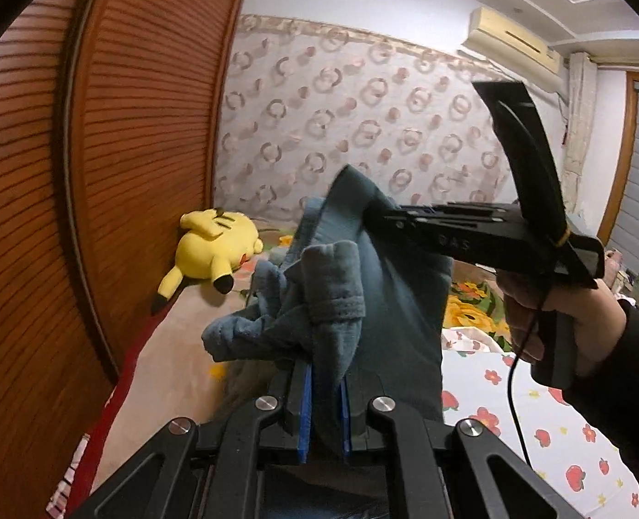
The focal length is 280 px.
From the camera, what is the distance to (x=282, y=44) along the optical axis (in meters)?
1.524

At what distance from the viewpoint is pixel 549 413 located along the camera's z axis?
0.269m

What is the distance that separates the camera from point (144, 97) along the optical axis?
503mm

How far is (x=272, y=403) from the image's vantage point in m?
0.075

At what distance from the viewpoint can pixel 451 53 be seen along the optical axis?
1.455 meters

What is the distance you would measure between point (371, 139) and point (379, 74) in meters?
0.483

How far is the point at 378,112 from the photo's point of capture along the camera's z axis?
1.710 metres

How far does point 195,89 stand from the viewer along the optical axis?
74.1 centimetres

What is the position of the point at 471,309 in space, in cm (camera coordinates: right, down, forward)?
(60.1, 18.7, 100.5)

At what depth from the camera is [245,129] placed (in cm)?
180.1

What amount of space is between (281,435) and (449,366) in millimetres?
357

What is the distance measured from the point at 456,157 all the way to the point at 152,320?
6.632 ft

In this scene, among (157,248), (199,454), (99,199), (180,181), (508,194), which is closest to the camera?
(199,454)

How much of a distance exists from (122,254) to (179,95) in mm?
477

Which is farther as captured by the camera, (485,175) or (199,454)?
(485,175)

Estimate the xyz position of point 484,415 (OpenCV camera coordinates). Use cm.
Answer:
(20.7, 19.1, 27.5)

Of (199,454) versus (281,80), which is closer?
(199,454)
